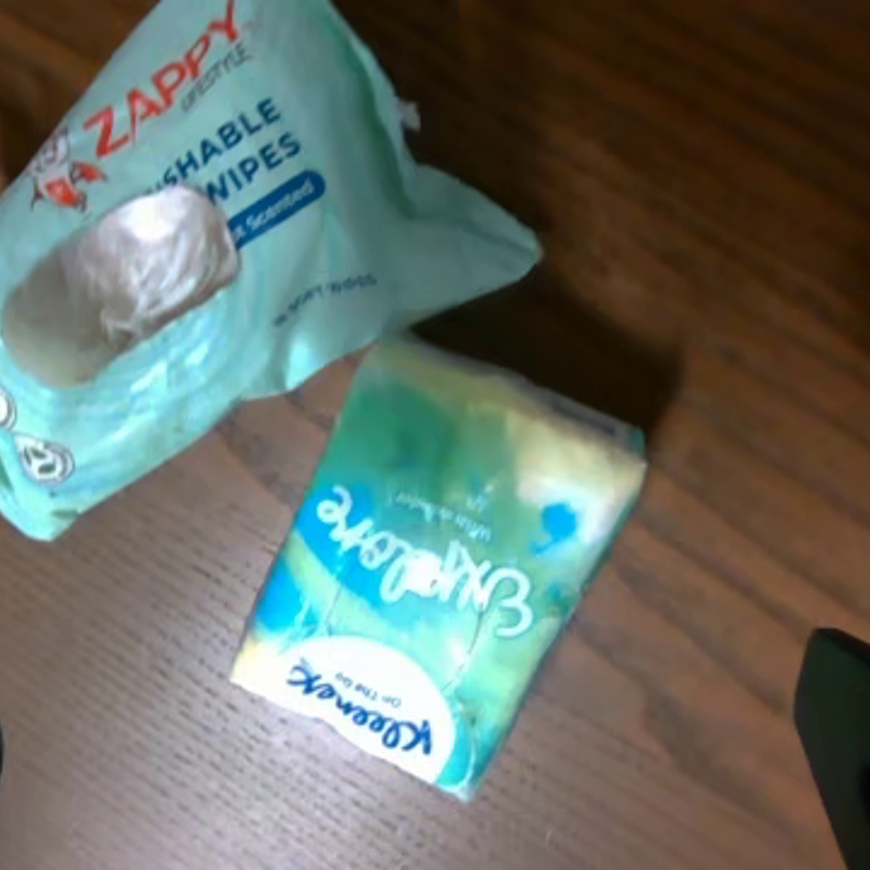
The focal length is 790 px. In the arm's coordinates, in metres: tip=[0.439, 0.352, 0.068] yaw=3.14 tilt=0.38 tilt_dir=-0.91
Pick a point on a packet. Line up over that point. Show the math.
Packet: pixel (474, 484)
Spot straight below the gripper: (433, 601)
Error right in the picture: about 0.007 m
Error up in the picture: about 0.021 m
Picture right, in the arm's axes = (cos(yaw), sin(yaw)) = (cos(3.14), sin(3.14)) = (-1.000, 0.002)
Picture up, in the arm's axes = (-sin(yaw), cos(yaw)) = (-0.002, -1.000)
Move = error right * picture right + error up * picture up = 0.007 * (-1.000, 0.002) + 0.021 * (-0.002, -1.000) = (-0.007, -0.021) m
Goal = tip + move = (0.439, 0.352) + (-0.007, -0.021) = (0.432, 0.331) m
Length of the move = sqrt((-0.007)^2 + (-0.021)^2) = 0.022 m
Lined up before the move (within 0.02 m)? 0.022 >= 0.02, so no
